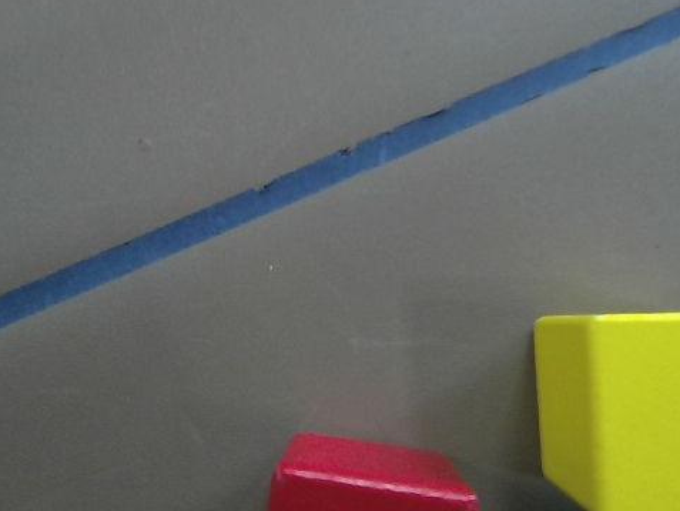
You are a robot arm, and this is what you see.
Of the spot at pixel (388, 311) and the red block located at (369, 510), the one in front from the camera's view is the red block located at (369, 510).
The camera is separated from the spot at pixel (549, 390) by 19.2 centimetres.
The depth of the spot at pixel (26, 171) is 21.9 centimetres.
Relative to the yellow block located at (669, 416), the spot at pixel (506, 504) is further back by 4.8 centimetres.
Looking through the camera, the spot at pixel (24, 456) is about 21.0 centimetres away.
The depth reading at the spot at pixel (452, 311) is 21.1 centimetres.
